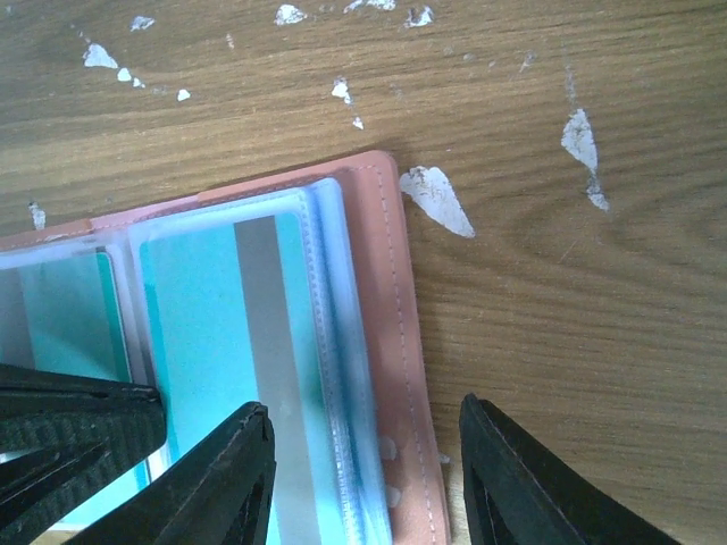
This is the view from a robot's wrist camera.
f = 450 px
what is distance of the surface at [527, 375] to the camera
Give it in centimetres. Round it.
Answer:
11 centimetres
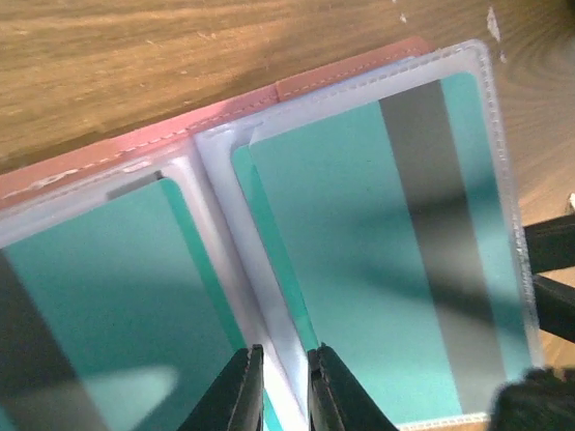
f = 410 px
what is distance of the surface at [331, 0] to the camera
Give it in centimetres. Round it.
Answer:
12 centimetres
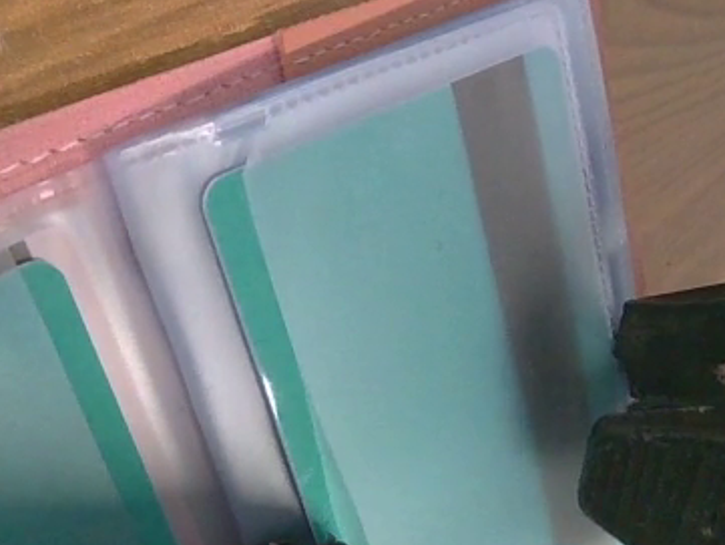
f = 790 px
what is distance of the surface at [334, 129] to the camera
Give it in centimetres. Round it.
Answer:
9 centimetres
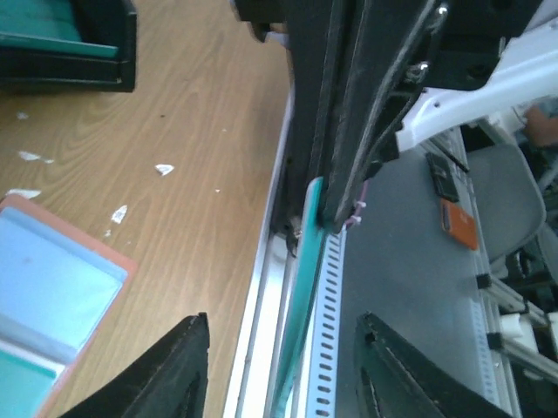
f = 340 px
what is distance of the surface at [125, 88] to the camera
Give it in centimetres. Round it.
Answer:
31 centimetres
